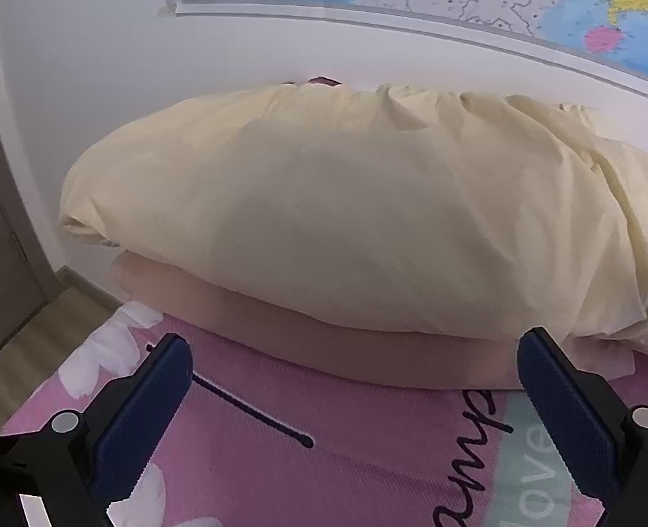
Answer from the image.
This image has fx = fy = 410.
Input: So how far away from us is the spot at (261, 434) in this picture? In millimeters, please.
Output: ~201 millimeters
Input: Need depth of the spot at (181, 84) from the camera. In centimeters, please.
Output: ~49.9 centimeters
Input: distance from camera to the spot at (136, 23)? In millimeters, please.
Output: ~466 millimeters
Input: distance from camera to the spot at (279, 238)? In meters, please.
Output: ~0.194 meters
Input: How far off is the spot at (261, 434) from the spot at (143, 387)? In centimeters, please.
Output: ~13.1 centimeters
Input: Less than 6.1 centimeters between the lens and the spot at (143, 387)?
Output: no
